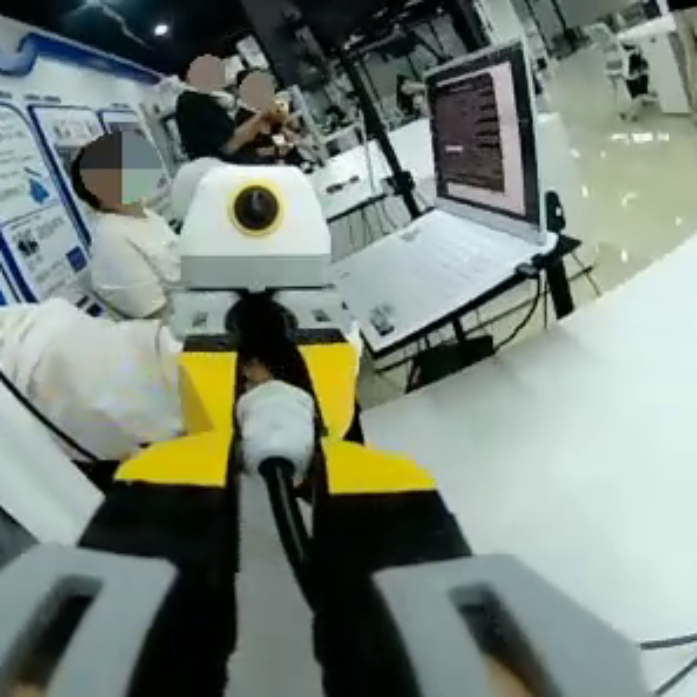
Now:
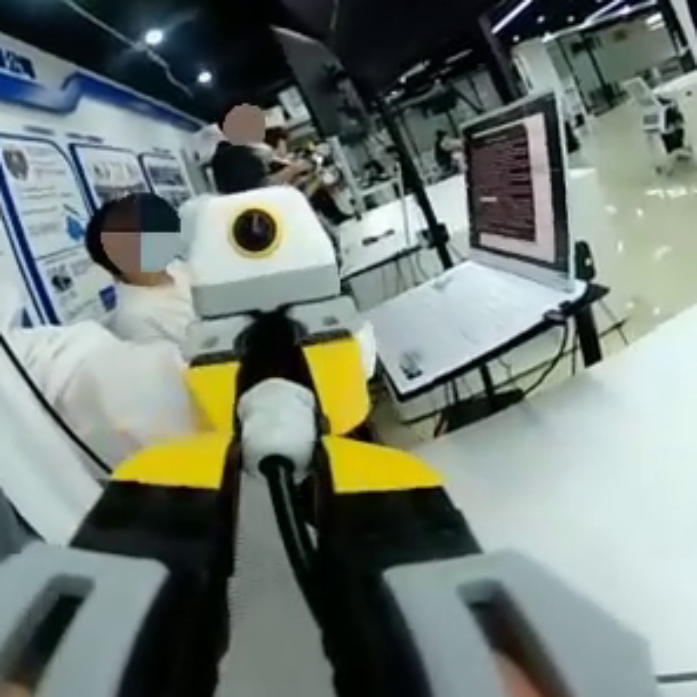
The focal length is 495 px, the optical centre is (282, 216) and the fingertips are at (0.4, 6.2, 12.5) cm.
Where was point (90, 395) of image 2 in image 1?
[60, 376]
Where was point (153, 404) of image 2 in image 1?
[126, 382]
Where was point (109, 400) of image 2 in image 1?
[80, 380]
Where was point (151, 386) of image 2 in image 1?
[123, 364]
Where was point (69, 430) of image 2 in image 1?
[40, 415]
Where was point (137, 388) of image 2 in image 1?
[109, 367]
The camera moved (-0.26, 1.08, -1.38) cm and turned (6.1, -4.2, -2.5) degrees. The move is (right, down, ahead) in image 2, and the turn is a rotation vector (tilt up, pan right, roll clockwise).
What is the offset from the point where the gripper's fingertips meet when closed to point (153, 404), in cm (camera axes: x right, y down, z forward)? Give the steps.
Match in image 1: (126, 382)
Lens distortion: too large to triangulate
Estimated depth ≈ 32.5 cm
Right of the camera ≈ -9.2 cm
Down from the camera ≈ 13.4 cm
From the fingertips = (right, down, depth) - fingertips = (-9.2, 13.4, 32.5) - (0.4, 6.2, 12.5) = (-9.6, 7.2, 20.0) cm
Would closing now pinch that exact spot? no
